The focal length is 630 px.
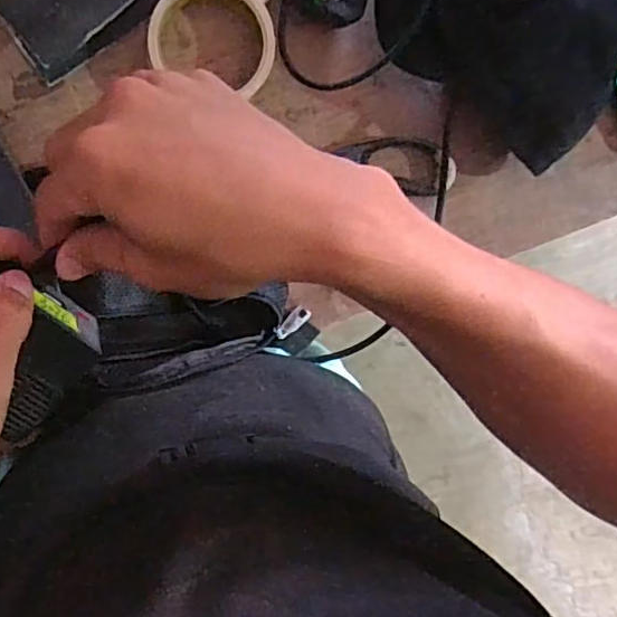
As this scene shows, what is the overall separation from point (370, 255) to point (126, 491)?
17.5cm

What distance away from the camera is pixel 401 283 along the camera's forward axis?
0.806 feet

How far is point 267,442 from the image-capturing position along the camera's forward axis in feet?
1.159

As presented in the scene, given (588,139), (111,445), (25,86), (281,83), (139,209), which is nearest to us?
(139,209)

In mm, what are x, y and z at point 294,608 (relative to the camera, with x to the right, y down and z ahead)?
(-8, 121, 256)

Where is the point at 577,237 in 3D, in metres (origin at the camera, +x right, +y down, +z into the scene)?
(0.605, -0.162, 1.658)

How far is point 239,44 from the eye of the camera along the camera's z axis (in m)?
0.489

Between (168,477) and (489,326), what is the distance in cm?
17.2

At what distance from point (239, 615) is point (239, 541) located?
4.1 centimetres

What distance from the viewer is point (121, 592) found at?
26.0 centimetres

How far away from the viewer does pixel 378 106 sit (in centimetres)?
53.3

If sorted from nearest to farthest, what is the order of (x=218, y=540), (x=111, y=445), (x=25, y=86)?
(x=218, y=540) → (x=111, y=445) → (x=25, y=86)

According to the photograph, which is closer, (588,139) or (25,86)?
(25,86)

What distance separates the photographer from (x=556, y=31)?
1.601 feet

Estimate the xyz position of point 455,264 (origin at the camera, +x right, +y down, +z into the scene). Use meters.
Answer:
(0.053, -0.016, 0.260)

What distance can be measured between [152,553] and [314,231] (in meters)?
0.162

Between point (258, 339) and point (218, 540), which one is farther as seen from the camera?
point (258, 339)

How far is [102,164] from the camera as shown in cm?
21.9

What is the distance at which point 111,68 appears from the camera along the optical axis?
1.535 ft

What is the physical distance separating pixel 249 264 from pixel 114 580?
0.154 meters

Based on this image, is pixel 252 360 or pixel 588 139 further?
pixel 588 139

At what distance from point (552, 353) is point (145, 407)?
0.223 meters

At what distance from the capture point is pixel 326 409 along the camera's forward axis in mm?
410
